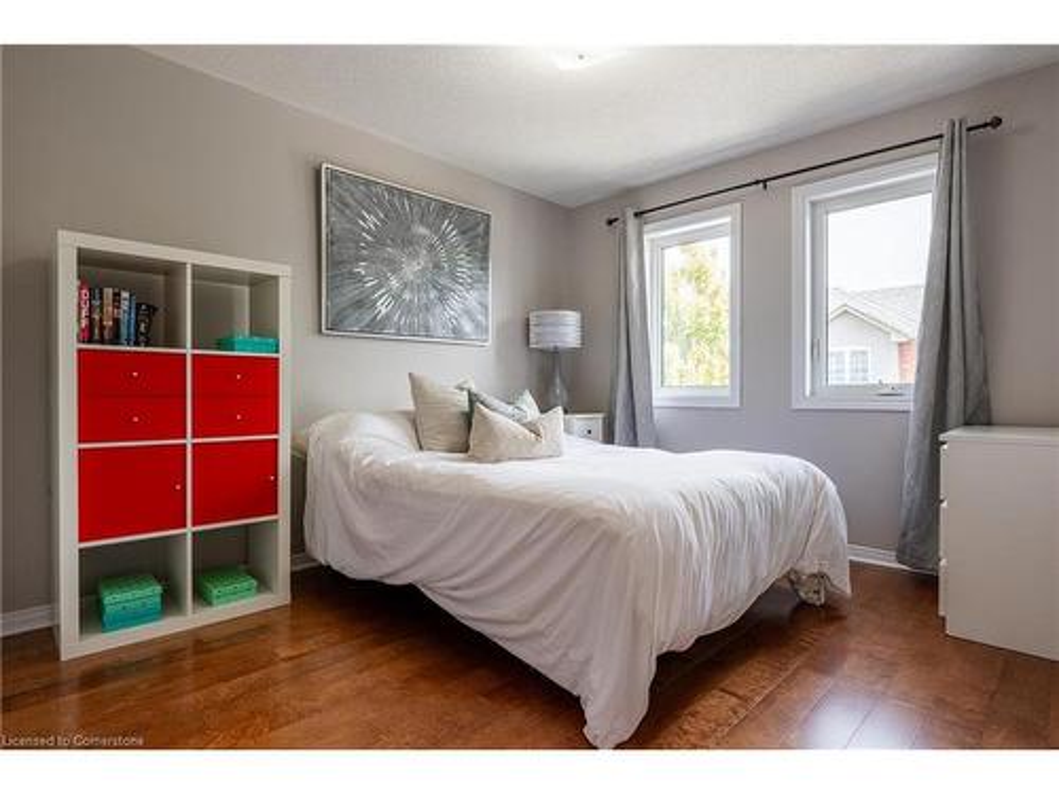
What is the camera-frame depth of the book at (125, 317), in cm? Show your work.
Edges: (127, 290), (125, 345)
Physical span across the line of sight ≈ 21.0 cm
Span in the image = √((127 - 125)² + (345 - 290)²) = 55 px
Focal length ≈ 540 px
Depth = focal length × physical span / span in the image = 540 × 21.0 / 55 = 206.2 cm
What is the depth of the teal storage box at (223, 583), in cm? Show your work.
Edges: (196, 593), (258, 581)
Physical span across the line of sight ≈ 26.6 cm
Span in the image = √((258 - 196)² + (593 - 581)²) = 63 px
Depth = focal length × physical span / span in the image = 540 × 26.6 / 63 = 228.0 cm
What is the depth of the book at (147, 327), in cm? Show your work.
Edges: (146, 302), (145, 346)
Physical span across the line of sight ≈ 17.2 cm
Span in the image = √((146 - 145)² + (346 - 302)²) = 44 px
Depth = focal length × physical span / span in the image = 540 × 17.2 / 44 = 211.1 cm
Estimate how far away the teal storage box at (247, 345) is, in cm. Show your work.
Edges: (216, 343), (279, 345)
Physical span across the line of sight ≈ 26.6 cm
Span in the image = √((279 - 216)² + (345 - 343)²) = 63 px
Depth = focal length × physical span / span in the image = 540 × 26.6 / 63 = 228.0 cm
